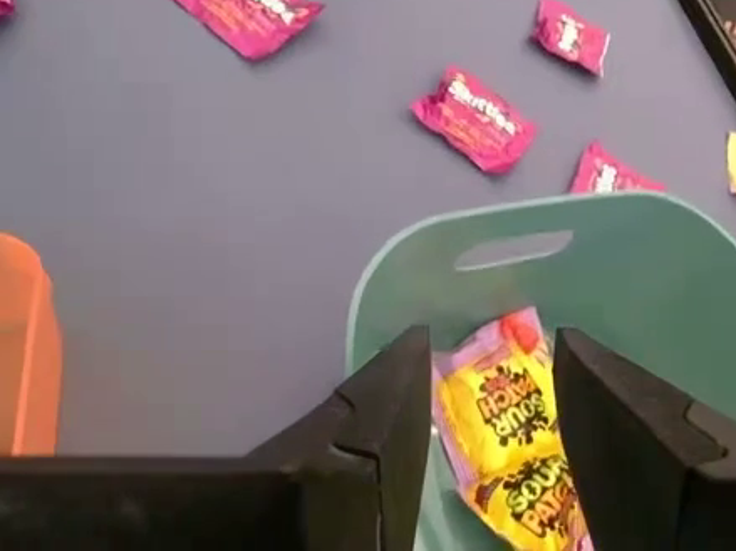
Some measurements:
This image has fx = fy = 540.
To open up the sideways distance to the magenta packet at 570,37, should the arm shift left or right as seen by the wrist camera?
left
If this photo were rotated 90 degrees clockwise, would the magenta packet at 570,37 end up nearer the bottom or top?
bottom
